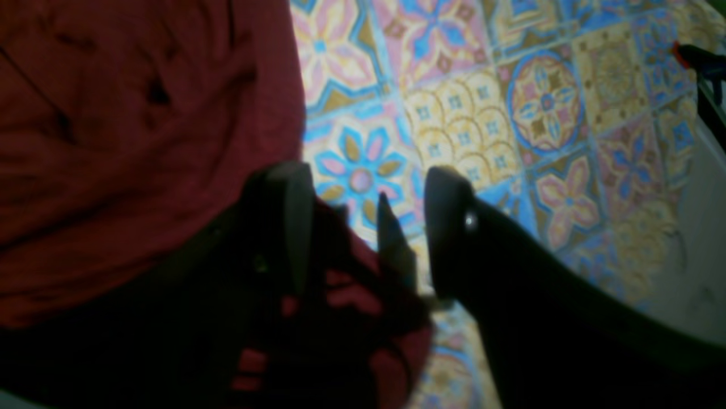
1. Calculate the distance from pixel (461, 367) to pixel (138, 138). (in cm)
25.4 centimeters.
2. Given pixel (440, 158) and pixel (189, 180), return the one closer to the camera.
Pixel (189, 180).
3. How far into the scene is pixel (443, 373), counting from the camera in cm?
22.9 centimeters.
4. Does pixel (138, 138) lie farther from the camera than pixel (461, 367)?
Nope.
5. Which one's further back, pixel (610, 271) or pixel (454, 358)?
Pixel (610, 271).
